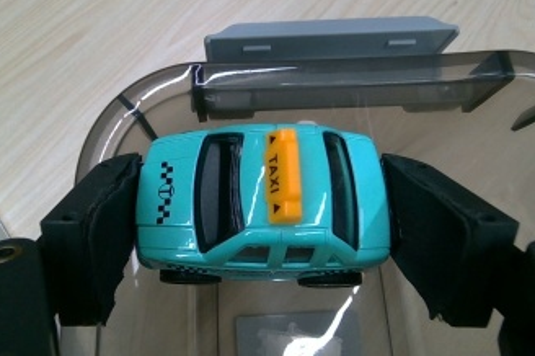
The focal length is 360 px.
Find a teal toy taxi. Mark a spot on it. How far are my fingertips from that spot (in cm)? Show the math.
Where the fingertips would meet: pixel (260, 183), depth: about 11.4 cm
Teal toy taxi: pixel (261, 204), depth: about 8.0 cm
Ahead = object depth - fingertip depth = 8.0 - 11.4 = -3.4 cm
Right of the fingertips: about -0.2 cm
Down from the fingertips: about 0.3 cm
Distance = sqrt(ahead^2 + right^2 + down^2) = sqrt((-3.4)^2 + (-0.2)^2 + 0.3^2) = 3.4 cm
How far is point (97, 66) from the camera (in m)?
0.25
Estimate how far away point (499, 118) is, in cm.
12.4
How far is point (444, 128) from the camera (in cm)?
13.7
